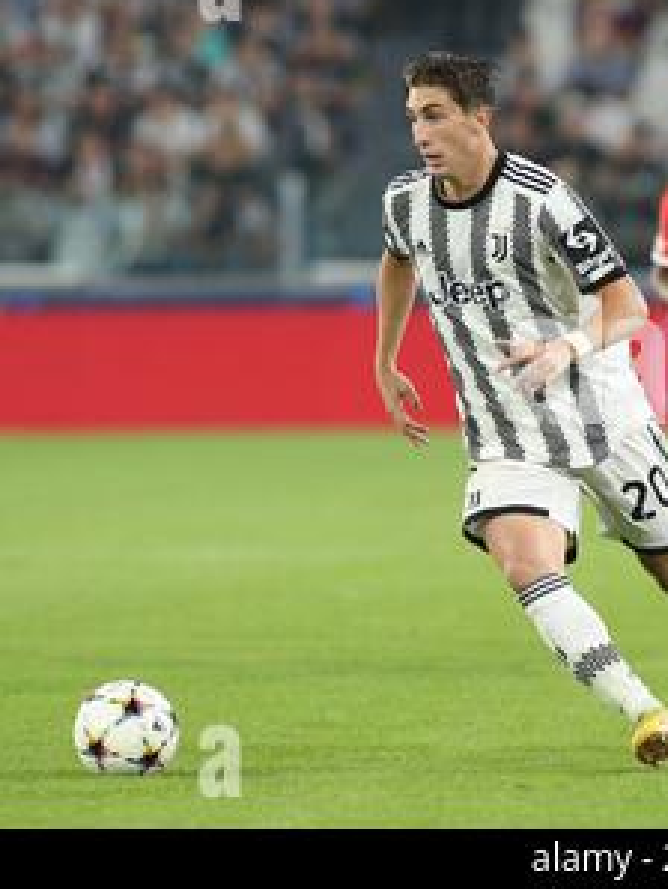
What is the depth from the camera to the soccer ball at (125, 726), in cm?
1668.7
